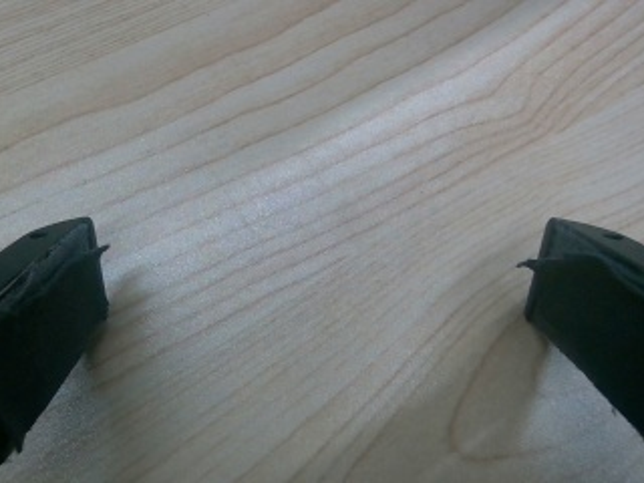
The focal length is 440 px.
**Can you tell if pixel (292, 224) is more than 19cm away from the camera? Reply YES or NO.**
NO.

**Can you tell if pixel (238, 371) is more than 20cm away from the camera? Reply YES or NO.**
NO.

**Can you tell if pixel (624, 425) is more than 23cm away from the camera? Reply YES or NO.**
NO.

**Can you tell if pixel (109, 238) is more than 20cm away from the camera? Reply YES or NO.**
NO.

